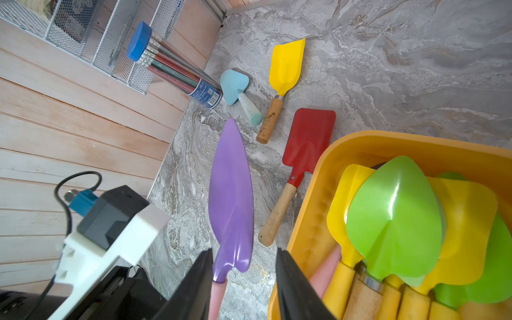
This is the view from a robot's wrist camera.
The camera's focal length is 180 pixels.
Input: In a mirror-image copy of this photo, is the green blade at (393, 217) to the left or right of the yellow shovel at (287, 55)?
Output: Left
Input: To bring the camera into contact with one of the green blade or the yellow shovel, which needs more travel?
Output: The yellow shovel
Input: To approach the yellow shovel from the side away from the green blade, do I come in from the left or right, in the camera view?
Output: Left
